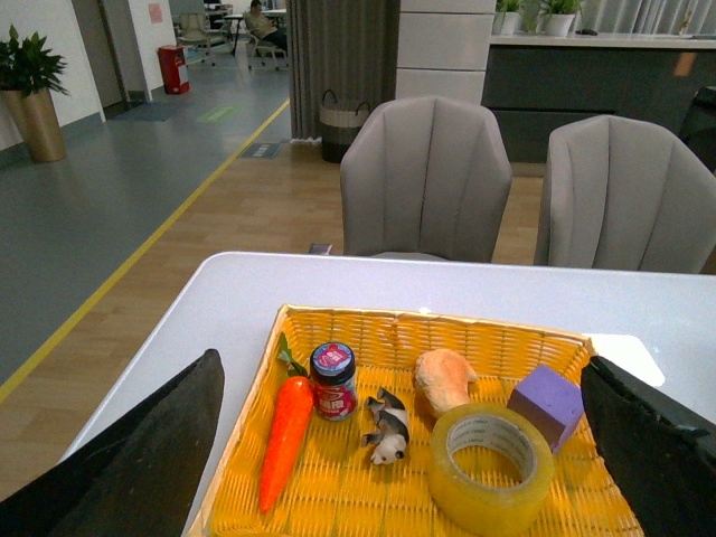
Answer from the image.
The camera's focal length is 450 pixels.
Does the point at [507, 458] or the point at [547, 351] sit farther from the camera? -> The point at [547, 351]
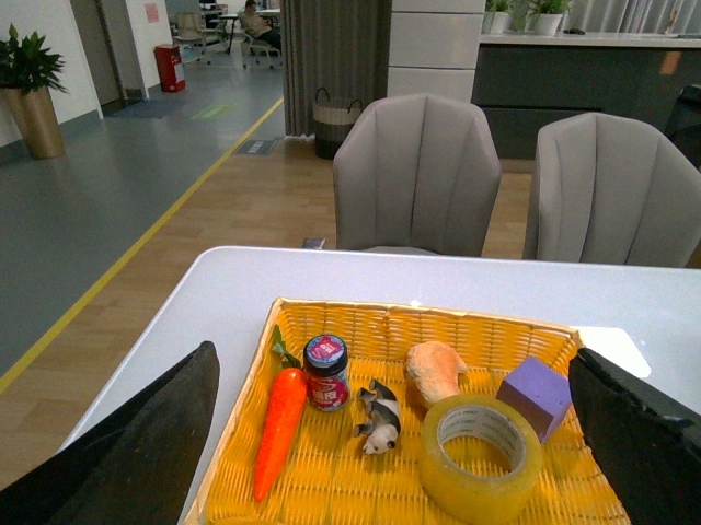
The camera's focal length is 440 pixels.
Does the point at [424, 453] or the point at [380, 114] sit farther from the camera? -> The point at [380, 114]
